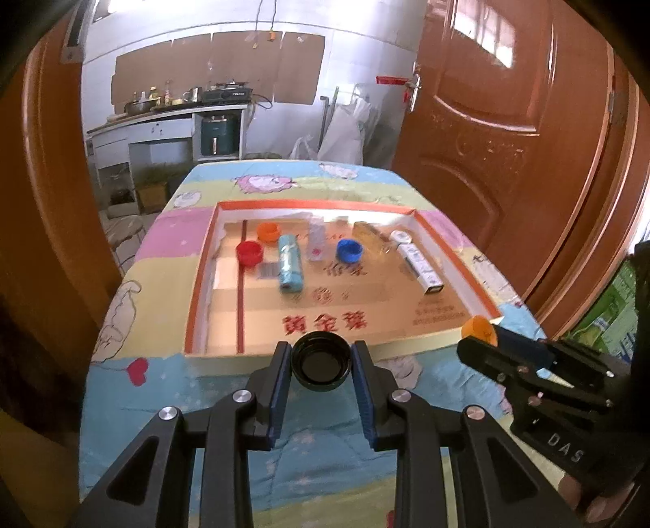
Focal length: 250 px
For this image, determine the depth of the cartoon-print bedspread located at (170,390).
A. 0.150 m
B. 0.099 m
A. 0.150 m
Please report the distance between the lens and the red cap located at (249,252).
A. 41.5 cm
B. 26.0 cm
B. 26.0 cm
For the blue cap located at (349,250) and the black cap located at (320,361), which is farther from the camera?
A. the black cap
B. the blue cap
B. the blue cap
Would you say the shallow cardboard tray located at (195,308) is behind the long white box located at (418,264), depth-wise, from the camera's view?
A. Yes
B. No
B. No
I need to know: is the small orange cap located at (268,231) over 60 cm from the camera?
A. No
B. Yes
A. No
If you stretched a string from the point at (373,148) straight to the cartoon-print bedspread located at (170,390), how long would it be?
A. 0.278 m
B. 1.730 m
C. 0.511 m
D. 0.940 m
B. 1.730 m
